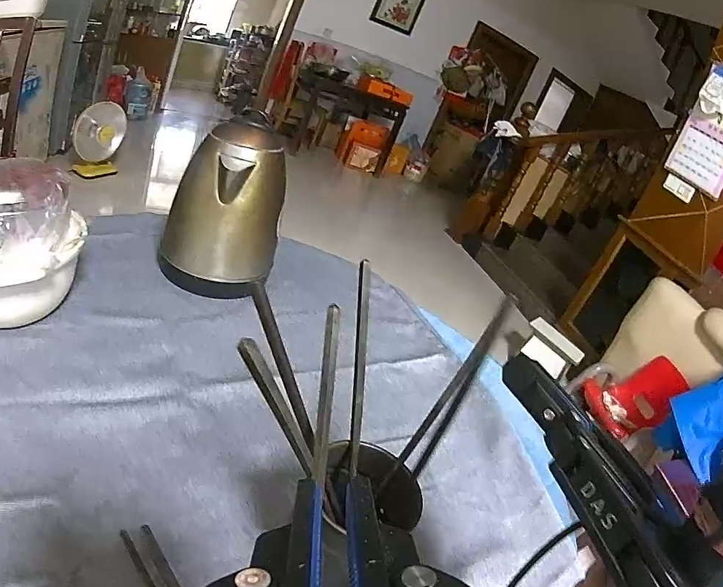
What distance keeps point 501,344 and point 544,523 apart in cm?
186.0

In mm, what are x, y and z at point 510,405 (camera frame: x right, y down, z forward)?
(207, 148, 584)

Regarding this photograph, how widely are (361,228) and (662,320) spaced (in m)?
1.850

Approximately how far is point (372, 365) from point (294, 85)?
4066 mm

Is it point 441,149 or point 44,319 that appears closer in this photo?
point 44,319

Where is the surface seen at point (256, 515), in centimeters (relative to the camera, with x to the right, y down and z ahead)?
(-8.6, 18.1, 33.1)

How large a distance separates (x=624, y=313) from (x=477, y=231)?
147.0cm

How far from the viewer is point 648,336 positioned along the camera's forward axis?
1.628 meters

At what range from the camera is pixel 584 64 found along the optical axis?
15.241 ft

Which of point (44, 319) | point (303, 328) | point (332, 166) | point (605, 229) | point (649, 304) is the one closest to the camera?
point (44, 319)

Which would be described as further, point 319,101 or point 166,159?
point 319,101

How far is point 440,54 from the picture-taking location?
4.380 metres

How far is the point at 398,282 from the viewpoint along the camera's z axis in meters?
2.354

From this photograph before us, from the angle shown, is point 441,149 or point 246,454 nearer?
point 246,454

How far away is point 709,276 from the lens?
191.4 centimetres

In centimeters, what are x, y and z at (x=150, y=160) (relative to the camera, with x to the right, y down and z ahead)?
(-135.6, -93.2, 267.1)

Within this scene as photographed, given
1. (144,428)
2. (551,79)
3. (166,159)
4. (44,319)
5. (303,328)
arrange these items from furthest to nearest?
(551,79) → (166,159) → (303,328) → (44,319) → (144,428)

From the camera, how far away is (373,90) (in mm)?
3835

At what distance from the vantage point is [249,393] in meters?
0.451

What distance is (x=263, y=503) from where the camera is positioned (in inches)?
13.53

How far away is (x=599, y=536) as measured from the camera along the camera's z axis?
0.118 meters

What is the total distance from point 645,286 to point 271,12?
4.151 m

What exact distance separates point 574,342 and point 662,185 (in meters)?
0.972
